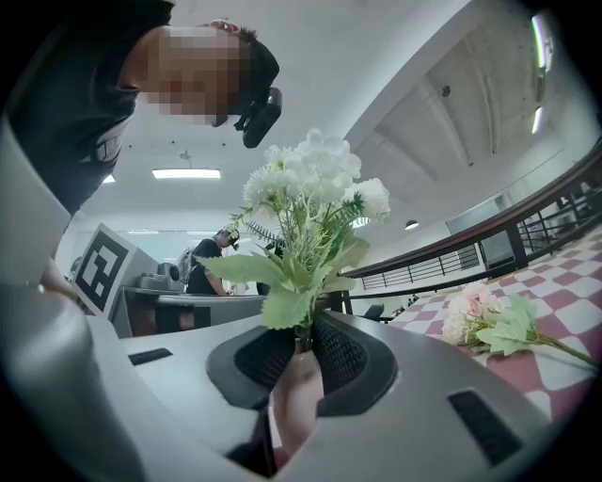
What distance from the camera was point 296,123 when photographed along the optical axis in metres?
2.043

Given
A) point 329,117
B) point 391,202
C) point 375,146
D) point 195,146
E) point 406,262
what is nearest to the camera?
point 406,262

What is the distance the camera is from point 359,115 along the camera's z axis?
88.2cm

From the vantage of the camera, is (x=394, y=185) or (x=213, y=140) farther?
(x=394, y=185)

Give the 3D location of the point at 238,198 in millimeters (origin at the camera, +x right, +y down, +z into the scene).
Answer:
(-1565, -1023, 3204)

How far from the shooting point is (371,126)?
958mm

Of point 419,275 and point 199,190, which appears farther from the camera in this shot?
point 419,275

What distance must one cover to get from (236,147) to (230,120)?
1.721ft

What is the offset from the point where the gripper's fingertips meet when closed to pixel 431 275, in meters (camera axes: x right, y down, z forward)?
(4.548, 1.192, 3.810)

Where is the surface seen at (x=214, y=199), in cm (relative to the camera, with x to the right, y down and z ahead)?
(-205.2, -96.0, 293.9)

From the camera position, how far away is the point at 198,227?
2629 mm

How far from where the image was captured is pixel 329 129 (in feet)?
4.157

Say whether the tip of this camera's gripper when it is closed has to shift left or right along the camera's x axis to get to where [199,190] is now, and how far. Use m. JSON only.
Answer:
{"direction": "left", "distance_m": 2.234}

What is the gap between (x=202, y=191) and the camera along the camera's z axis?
265.0 cm

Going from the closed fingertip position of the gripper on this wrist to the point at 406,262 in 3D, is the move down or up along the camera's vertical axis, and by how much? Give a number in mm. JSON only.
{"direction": "down", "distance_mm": 75}

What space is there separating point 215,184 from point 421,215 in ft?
20.394

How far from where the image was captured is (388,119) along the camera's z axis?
6.139ft

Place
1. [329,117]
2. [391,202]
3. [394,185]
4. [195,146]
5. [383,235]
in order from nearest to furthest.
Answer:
1. [329,117]
2. [195,146]
3. [394,185]
4. [391,202]
5. [383,235]

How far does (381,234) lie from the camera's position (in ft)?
17.614

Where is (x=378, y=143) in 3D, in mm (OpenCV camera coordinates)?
(1534, -1955, 2341)

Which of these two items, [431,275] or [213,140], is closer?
[213,140]

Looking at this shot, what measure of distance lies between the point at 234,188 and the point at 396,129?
3687mm

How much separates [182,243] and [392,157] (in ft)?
16.128

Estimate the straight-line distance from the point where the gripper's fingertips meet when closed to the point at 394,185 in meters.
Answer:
4.674

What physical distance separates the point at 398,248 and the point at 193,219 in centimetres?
662.6

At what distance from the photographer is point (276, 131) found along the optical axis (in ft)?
6.965

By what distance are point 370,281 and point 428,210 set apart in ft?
13.070
